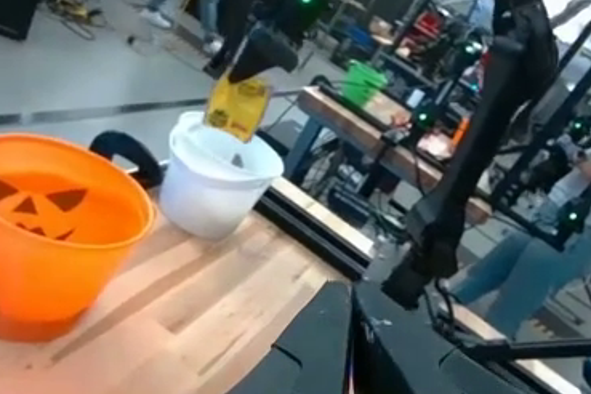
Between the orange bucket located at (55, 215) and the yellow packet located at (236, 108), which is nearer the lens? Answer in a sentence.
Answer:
In the depth comparison of the yellow packet located at (236, 108) and the orange bucket located at (55, 215), the closer one is the orange bucket.
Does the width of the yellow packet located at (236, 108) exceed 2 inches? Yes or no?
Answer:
Yes
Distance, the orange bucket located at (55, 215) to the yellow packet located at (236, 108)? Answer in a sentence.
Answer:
The distance from the orange bucket located at (55, 215) to the yellow packet located at (236, 108) is 249 millimeters.
